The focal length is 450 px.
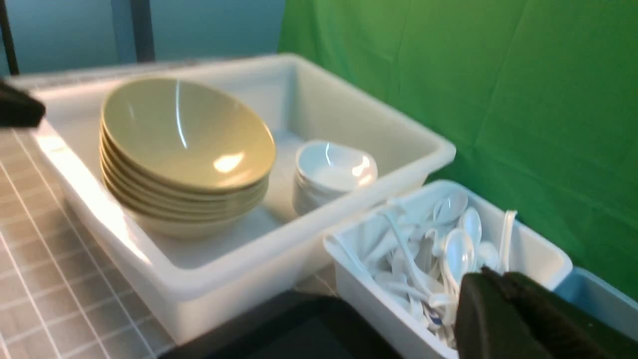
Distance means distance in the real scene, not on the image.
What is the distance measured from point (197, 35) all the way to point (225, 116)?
1.377 m

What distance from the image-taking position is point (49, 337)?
494mm

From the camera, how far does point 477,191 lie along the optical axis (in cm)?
70.9

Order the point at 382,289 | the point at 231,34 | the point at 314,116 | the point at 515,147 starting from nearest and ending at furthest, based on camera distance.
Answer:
the point at 382,289, the point at 515,147, the point at 314,116, the point at 231,34

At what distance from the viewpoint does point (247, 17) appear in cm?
198.2

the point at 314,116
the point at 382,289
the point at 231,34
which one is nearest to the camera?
the point at 382,289

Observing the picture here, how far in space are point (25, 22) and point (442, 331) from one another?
1.652 meters

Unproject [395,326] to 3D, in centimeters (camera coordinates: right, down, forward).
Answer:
(7.6, 15.7, 51.4)

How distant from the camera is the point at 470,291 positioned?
10.3cm

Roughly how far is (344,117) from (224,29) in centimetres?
133.2

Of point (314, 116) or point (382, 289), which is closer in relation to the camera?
point (382, 289)

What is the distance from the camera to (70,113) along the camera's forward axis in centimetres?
62.6

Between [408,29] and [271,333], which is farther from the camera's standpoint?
[408,29]

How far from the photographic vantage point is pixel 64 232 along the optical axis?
616 mm

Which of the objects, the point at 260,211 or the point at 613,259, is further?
the point at 260,211

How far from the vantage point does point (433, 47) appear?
0.698 meters

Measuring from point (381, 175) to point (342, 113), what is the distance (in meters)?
0.135

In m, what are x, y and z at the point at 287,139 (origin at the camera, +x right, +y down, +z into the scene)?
(-0.083, -0.098, 0.916)

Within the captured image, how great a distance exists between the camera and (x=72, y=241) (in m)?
0.607

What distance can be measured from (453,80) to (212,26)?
1483 mm

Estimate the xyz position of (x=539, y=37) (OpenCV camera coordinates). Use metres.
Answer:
(0.267, -0.190, 0.576)

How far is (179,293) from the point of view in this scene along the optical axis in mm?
402

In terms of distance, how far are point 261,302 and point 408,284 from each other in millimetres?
184
